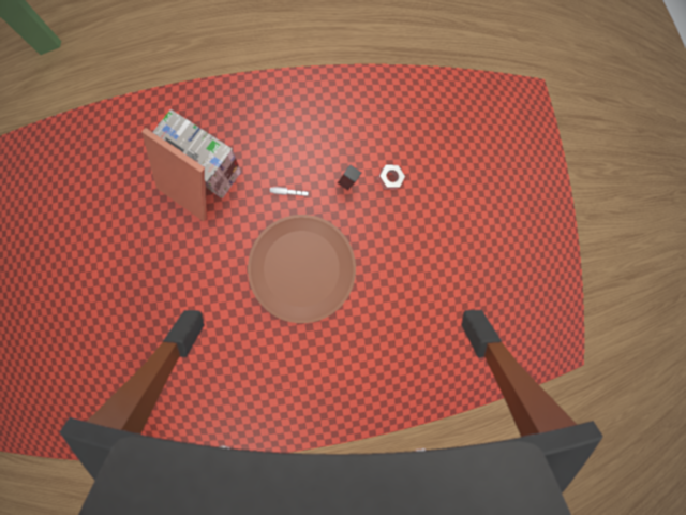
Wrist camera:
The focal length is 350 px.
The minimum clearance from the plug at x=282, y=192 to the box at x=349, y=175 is 4cm.
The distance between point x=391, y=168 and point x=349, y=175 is 8cm.
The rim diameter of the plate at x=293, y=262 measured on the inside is 14cm.
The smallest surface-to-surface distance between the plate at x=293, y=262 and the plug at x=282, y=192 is 3cm.
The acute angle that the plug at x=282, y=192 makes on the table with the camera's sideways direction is 6°.
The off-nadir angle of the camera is 10°.
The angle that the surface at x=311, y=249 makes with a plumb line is 90°.
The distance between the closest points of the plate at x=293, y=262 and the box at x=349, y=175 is 6cm.
